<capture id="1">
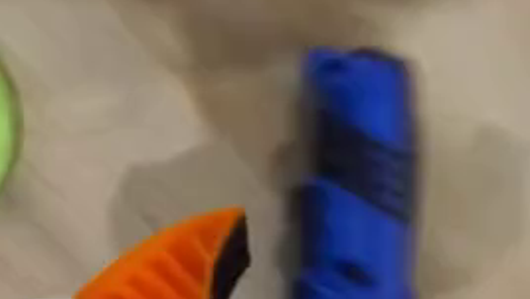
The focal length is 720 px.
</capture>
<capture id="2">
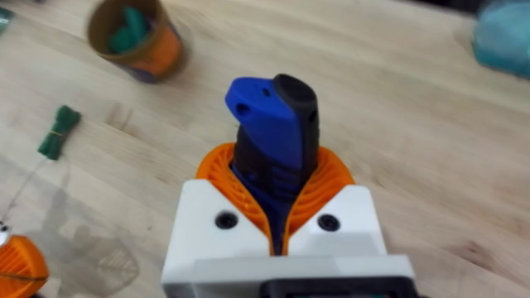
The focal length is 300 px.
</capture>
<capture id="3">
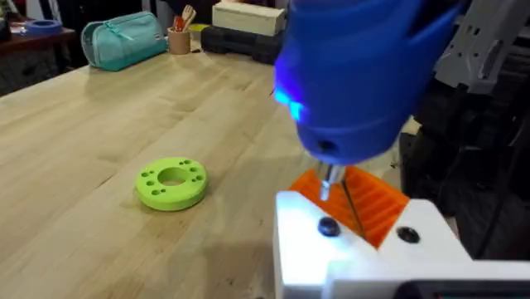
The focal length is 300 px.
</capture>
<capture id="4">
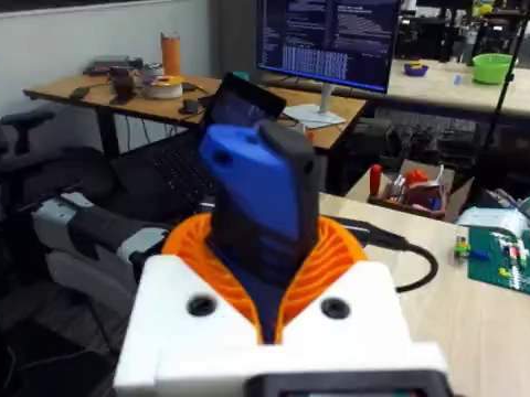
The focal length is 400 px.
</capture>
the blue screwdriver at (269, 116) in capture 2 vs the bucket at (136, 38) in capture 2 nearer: blue screwdriver
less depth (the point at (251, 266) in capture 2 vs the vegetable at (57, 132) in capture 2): point at (251, 266) in capture 2
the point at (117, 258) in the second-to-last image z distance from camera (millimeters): 310
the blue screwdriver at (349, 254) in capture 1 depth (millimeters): 290
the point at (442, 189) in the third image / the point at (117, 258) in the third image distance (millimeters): 423
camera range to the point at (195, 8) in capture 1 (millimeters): 293
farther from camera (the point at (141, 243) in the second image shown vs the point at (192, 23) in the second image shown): point at (192, 23) in the second image shown
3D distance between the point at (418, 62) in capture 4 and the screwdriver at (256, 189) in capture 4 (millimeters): 2585
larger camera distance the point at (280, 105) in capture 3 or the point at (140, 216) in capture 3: point at (280, 105) in capture 3
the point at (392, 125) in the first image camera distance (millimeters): 280
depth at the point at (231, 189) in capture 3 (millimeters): 411
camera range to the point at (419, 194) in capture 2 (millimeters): 440
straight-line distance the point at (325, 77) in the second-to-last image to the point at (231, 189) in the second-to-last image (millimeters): 344
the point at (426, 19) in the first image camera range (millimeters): 310
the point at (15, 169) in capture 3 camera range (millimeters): 398
